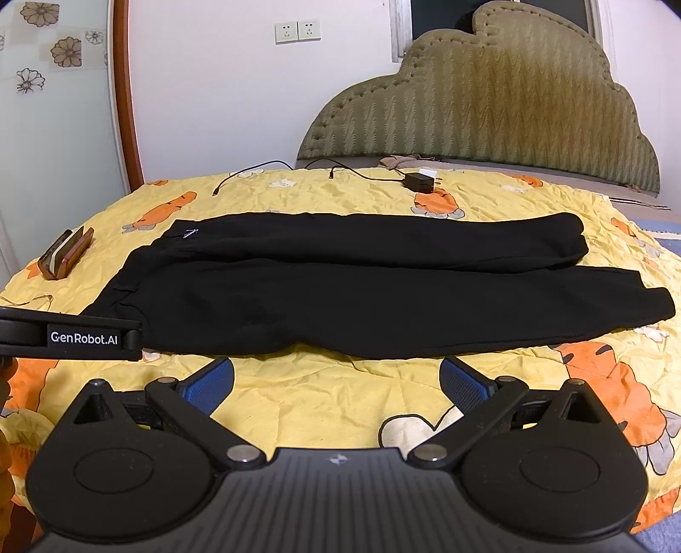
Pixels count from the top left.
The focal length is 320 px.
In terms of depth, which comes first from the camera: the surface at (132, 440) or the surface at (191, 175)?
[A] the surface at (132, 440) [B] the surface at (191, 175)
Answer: [A]
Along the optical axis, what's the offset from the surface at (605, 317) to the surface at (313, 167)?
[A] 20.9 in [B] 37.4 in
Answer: [B]
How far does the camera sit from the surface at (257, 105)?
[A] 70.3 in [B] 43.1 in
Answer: [B]
